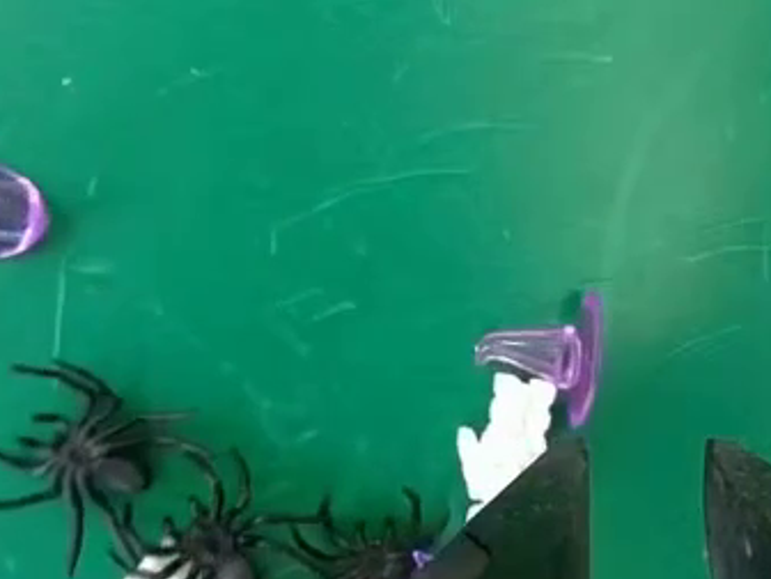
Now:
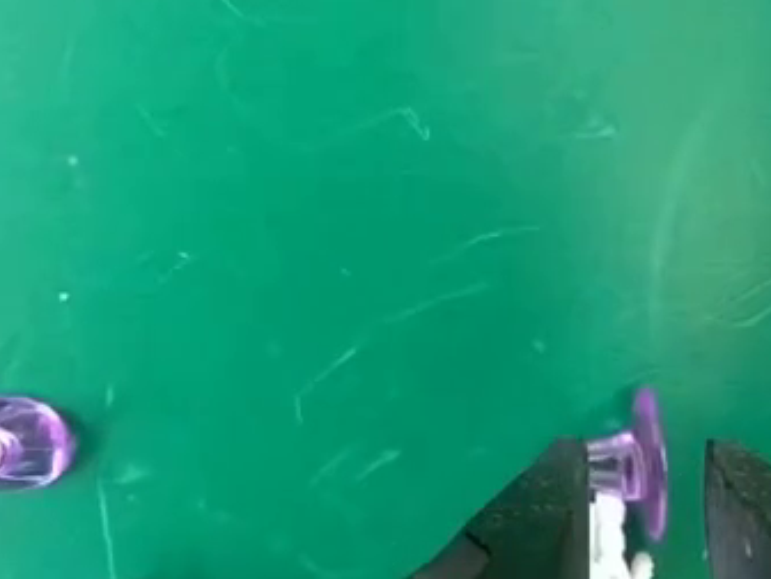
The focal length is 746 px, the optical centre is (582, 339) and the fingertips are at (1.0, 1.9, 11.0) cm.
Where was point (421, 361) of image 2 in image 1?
[394, 225]
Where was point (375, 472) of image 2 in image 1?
[329, 317]
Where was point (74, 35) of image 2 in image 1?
out of view
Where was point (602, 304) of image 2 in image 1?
[568, 211]
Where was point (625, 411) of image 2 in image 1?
[570, 310]
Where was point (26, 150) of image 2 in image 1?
out of view
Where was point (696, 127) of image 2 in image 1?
[683, 77]
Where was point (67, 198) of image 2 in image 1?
out of view
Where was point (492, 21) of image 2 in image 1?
out of view
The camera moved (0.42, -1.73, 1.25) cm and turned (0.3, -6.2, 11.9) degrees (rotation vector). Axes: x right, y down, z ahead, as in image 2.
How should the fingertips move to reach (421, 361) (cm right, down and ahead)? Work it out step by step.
Same point in image 1: (394, 225)
Lens distortion: small
Without the rotation = (394, 225) rotated by (-0.3, 6.2, -11.9) degrees = (459, 263)
Shift in y = 263 - 361 = -98 px
Pixels from centre = 263 - 339 = -76 px
Depth = (focal length · move down - pixels from centre · move ahead) / shift = (746 · (-1.73) - (-76) · 1.25) / (-98) = (-1290.58 - (-95)) / (-98) = -1195.58 / (-98) = 12.2 cm
Right of the camera = (x - centre x) · depth / focal length = (421 - 582) · 12.2 / 746 = -2.6 cm
Down from the camera = (y - centre y) · depth / focal length = (361 - 339) · 12.2 / 746 = 0.4 cm
Offset = (right, down, depth) - fingertips = (-2.6, 0.4, 12.2) - (1.0, 1.9, 11.0) = (-3.6, -1.5, 1.2) cm
If I closed now, would that point be between the fingertips? no
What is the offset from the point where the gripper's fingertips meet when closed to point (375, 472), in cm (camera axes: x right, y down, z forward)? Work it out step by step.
Same point in image 1: (329, 317)
Lens distortion: small
Without the rotation = (329, 317) rotated by (-0.3, 6.2, -11.9) degrees = (417, 364)
Shift in y = 364 - 472 = -108 px
Pixels from centre = 364 - 339 = 25 px
Depth = (focal length · move down - pixels from centre · move ahead) / shift = (746 · (-1.73) - 25 · 1.25) / (-108) = (-1290.58 - 31.25) / (-108) = -1321.83 / (-108) = 12.2 cm
Right of the camera = (x - centre x) · depth / focal length = (375 - 582) · 12.2 / 746 = -3.4 cm
Down from the camera = (y - centre y) · depth / focal length = (472 - 339) · 12.2 / 746 = 2.2 cm
Offset = (right, down, depth) - fingertips = (-3.4, 2.2, 12.2) - (1.0, 1.9, 11.0) = (-4.4, 0.3, 1.2) cm
If I closed now, would that point be between the fingertips? maybe
